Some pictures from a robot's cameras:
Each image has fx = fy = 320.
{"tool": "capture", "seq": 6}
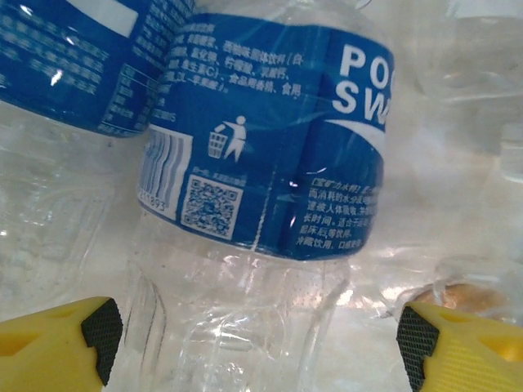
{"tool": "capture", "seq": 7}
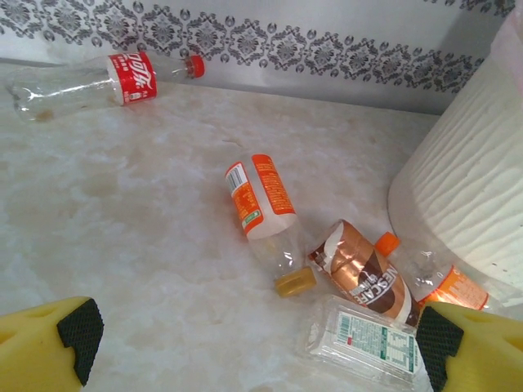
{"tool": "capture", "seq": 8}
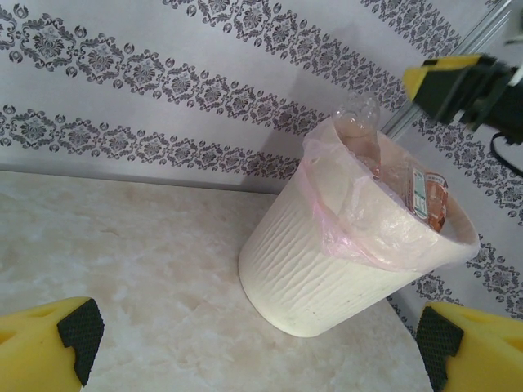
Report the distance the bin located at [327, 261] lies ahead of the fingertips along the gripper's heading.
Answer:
11.0 inches
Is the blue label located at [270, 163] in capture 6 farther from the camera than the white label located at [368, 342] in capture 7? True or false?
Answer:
false
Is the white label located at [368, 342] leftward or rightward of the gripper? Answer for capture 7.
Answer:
right
